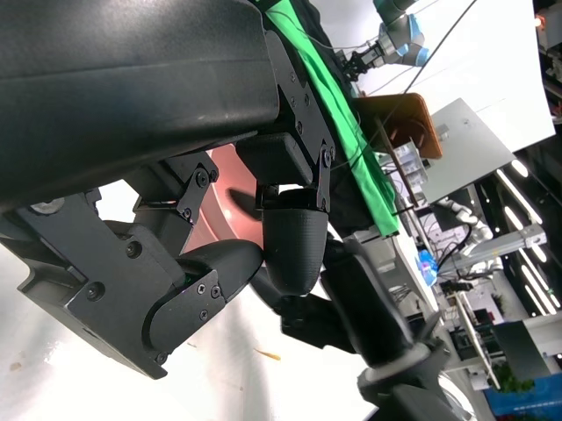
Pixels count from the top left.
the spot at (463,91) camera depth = 83.5 inches
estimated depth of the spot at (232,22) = 3.2 inches
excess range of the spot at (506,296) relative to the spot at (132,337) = 169.9 inches
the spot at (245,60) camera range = 3.4 inches
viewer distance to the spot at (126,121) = 2.4 inches
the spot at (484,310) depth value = 168.6 inches
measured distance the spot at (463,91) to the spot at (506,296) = 133.5 inches
